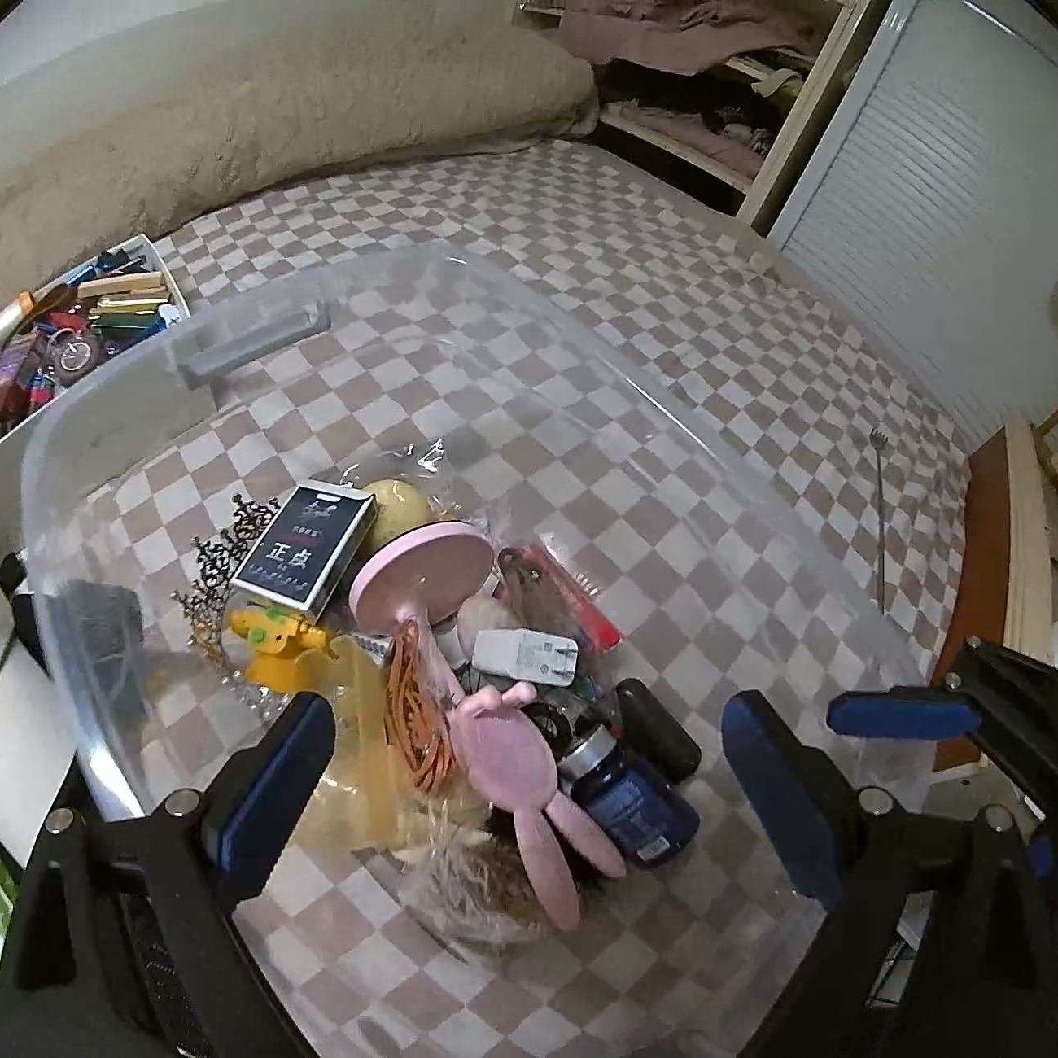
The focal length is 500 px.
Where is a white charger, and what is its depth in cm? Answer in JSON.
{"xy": [524, 655], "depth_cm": 27.4}
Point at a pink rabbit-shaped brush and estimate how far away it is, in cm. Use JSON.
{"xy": [520, 772], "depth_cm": 24.6}
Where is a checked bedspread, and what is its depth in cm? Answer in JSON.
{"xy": [652, 269], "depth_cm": 62.6}
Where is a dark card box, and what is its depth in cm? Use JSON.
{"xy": [306, 549], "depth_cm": 27.3}
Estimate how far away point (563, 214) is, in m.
0.658
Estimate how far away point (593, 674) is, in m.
0.299
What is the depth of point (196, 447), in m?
0.372
